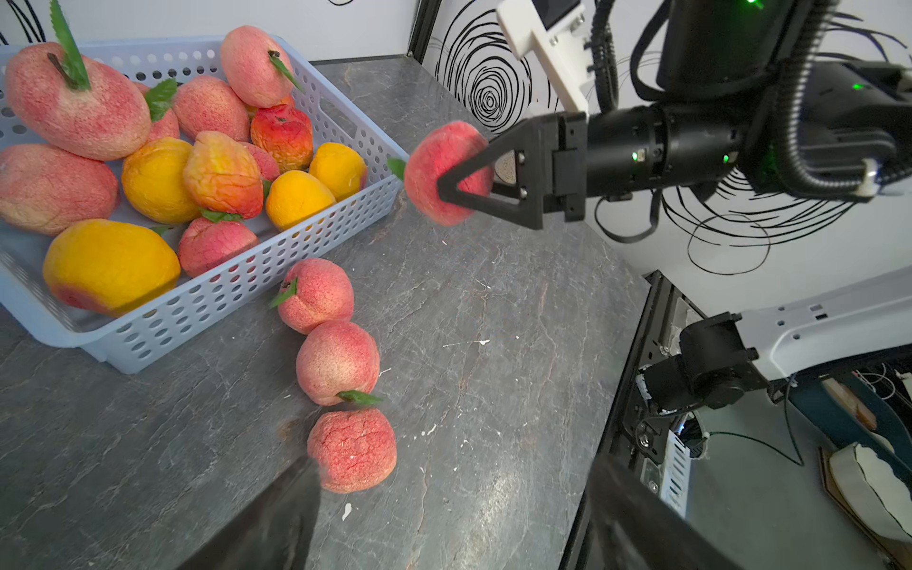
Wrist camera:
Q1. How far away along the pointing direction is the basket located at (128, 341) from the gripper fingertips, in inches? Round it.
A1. 5 inches.

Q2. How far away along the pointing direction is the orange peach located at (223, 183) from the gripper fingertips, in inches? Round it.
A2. 8 inches.

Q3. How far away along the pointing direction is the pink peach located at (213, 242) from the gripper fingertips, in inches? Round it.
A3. 8 inches.

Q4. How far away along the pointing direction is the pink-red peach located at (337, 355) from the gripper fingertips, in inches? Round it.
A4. 6 inches.

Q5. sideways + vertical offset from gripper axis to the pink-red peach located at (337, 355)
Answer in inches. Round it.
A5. Left: 4 inches, down: 3 inches.

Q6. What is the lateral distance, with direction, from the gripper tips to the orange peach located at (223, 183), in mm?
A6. Left: 193 millimetres.

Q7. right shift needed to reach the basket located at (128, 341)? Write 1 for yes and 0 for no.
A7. 0

